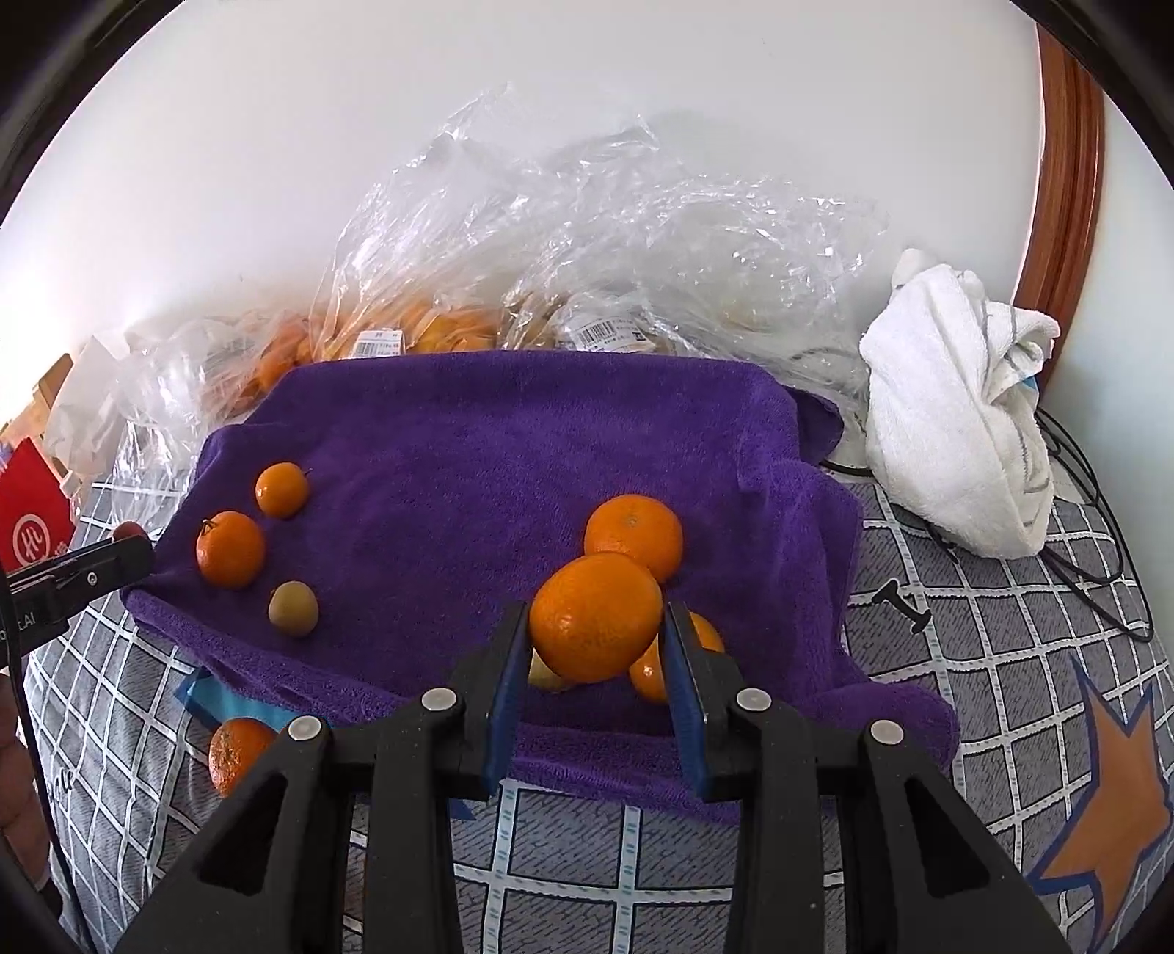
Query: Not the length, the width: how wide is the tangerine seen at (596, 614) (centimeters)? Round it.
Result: about 3 centimeters
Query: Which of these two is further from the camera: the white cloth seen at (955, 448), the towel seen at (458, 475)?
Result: the towel
